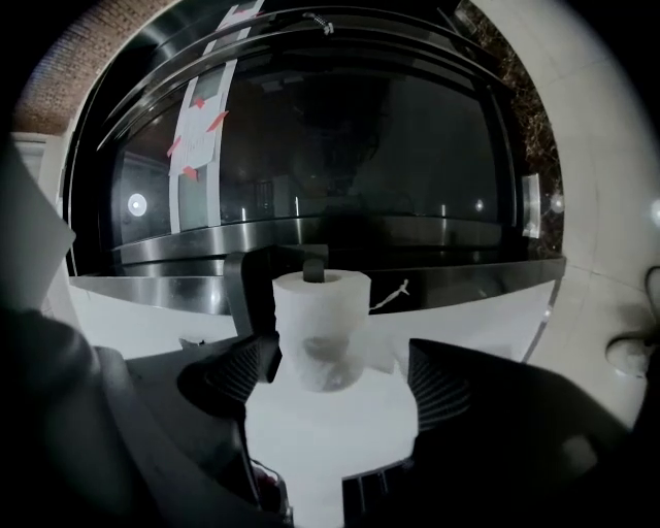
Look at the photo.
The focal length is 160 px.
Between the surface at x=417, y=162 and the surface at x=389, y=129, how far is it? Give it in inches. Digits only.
5.4

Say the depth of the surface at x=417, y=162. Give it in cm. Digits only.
40.6

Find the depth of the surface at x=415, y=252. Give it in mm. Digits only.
461

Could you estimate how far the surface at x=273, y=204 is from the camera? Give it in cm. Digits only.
43.0

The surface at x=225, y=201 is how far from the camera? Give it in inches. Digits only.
16.7

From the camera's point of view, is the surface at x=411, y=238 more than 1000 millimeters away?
no

